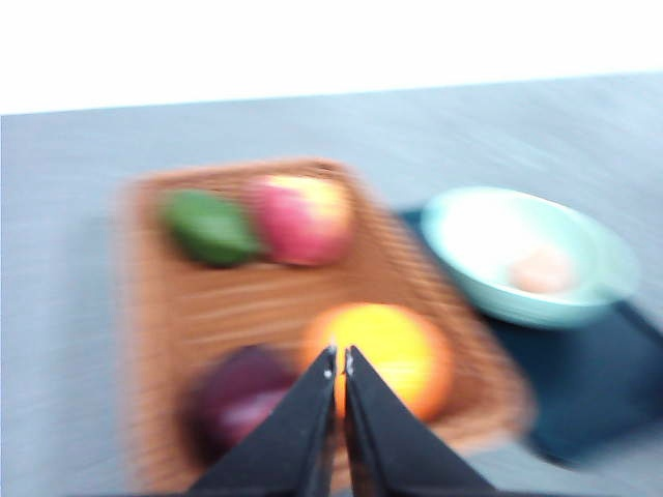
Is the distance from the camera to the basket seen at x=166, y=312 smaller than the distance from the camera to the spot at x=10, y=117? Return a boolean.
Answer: True
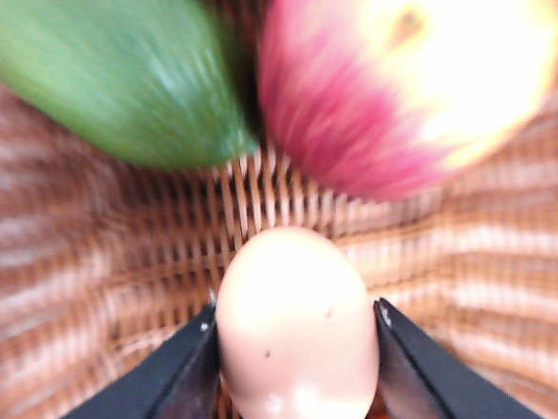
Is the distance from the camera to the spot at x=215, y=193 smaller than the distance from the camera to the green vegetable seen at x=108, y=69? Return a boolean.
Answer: False
